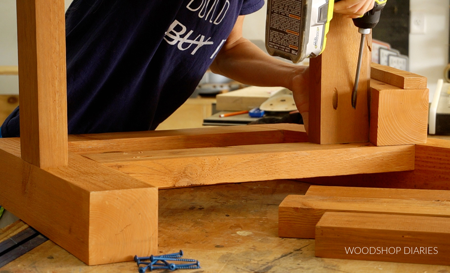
Q1. how far apart the pencil @ (233,114) and the blue screw @ (170,259)
Use inches.
A1. roughly 49.5 inches

Q2. Does the surface at (318,135) lie beyond 30 inches of the camera?
A2. yes

Q3. Which of these two is further from the camera: the surface at (48,179), the pencil?
A3. the pencil

Q4. Between the surface at (54,123) and the wooden leg post @ (339,87), what's closest to the camera?
A4. the surface at (54,123)

Q5. Quick one: depth of the blue screw @ (170,259) in inches?
A5. roughly 34.6 inches

